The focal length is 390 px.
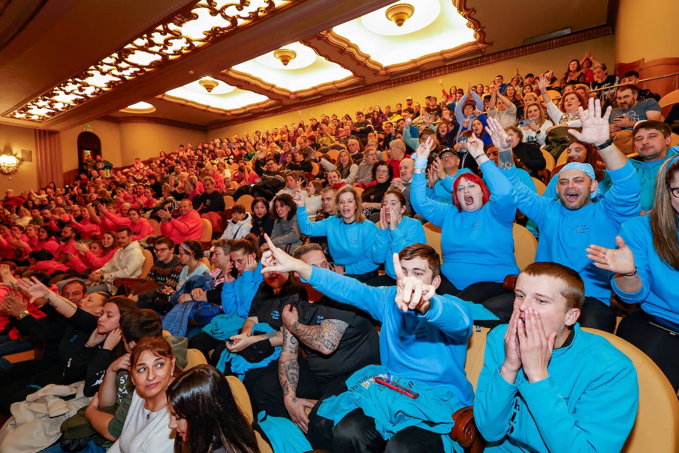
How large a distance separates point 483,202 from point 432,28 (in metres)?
8.03

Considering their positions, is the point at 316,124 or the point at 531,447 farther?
the point at 316,124

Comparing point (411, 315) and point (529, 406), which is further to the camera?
point (411, 315)

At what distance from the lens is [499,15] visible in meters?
7.60

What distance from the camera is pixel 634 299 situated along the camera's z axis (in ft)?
5.16

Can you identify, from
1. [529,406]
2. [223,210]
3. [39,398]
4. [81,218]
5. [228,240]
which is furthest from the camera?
[81,218]

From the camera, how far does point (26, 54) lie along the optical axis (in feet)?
21.6

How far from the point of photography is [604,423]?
1.00 metres

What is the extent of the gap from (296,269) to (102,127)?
15.9 meters

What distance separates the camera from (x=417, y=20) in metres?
8.75

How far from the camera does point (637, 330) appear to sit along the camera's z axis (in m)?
1.59

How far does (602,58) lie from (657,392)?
30.8 feet

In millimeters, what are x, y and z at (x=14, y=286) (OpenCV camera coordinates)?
(-2731, 502, 3222)

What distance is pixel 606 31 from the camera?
318 inches

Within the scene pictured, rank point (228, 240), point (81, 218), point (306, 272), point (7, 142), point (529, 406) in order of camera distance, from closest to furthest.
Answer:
point (529, 406) → point (306, 272) → point (228, 240) → point (81, 218) → point (7, 142)

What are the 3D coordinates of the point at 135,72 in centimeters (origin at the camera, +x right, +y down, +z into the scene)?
(-405, -306, 766)

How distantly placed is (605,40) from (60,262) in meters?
10.7

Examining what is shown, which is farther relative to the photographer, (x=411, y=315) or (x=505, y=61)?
(x=505, y=61)

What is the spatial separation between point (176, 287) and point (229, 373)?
1537 mm

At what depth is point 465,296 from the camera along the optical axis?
2.23 meters

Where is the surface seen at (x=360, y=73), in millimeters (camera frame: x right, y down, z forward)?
(573, -4205, 10742)

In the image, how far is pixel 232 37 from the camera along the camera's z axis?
6.34 metres

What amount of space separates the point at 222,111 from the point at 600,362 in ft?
49.4
